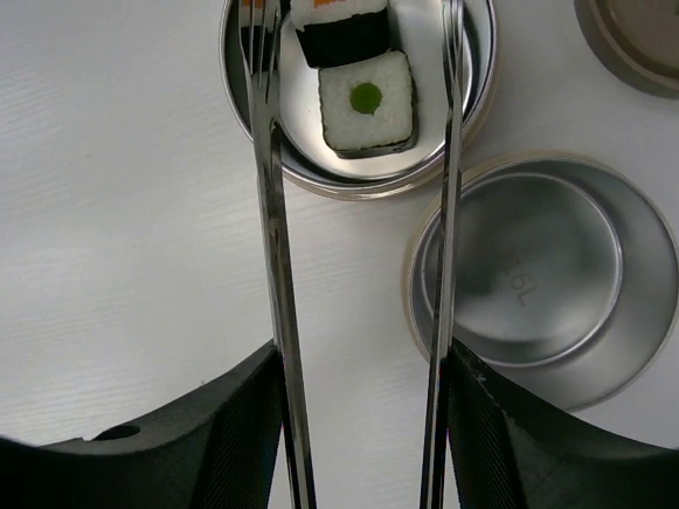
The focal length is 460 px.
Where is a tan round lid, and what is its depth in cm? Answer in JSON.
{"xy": [671, 47], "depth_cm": 20.4}
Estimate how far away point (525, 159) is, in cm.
17.9
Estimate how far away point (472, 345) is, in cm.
24.1
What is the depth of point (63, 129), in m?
0.252
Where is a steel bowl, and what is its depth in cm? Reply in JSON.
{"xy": [567, 298], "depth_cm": 23.1}
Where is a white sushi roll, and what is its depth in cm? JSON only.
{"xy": [367, 94], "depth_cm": 20.0}
